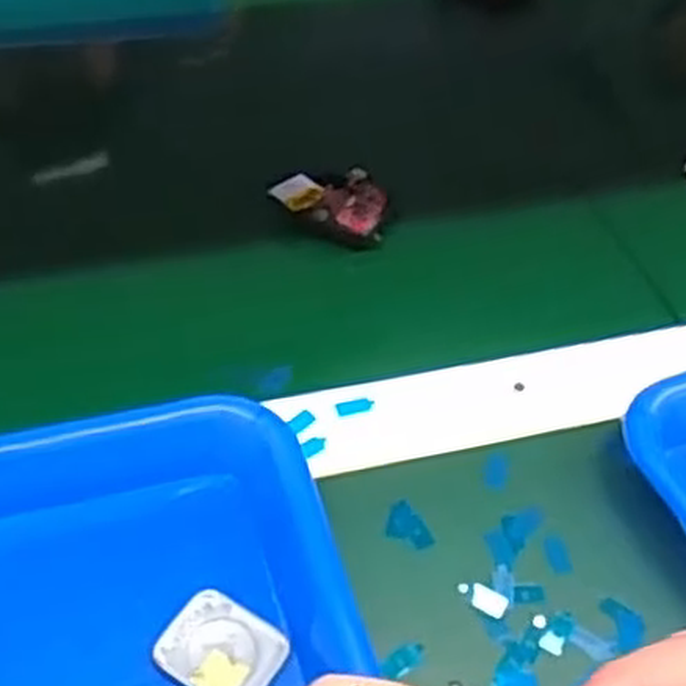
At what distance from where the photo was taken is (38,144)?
3.675 feet

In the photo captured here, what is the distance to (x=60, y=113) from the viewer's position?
3.630ft

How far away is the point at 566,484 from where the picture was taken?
402 millimetres

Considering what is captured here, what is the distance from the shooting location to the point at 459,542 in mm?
381

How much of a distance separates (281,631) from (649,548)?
0.472ft

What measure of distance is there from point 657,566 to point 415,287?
17.6 cm

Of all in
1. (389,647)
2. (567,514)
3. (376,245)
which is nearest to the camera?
(389,647)

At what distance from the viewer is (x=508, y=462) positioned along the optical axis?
16.05 inches

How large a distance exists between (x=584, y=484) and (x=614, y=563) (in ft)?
0.11

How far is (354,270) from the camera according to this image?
0.49m

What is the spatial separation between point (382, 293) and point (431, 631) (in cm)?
18.3

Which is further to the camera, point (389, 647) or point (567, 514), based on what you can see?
point (567, 514)

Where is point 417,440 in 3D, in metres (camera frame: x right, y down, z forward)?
(0.030, 0.039, 0.407)

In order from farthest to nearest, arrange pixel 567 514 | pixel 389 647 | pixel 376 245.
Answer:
pixel 376 245, pixel 567 514, pixel 389 647

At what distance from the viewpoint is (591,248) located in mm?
500

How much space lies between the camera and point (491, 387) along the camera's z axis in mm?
434

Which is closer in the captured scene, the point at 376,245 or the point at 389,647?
the point at 389,647

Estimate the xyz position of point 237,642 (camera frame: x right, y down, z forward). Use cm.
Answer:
(-3.6, 10.1, 34.0)

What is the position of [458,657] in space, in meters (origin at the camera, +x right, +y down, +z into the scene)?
(0.040, 0.109, 0.350)

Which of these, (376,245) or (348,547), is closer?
(348,547)

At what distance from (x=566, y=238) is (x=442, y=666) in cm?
23.5

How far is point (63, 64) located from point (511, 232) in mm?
739

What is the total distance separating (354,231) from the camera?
483mm
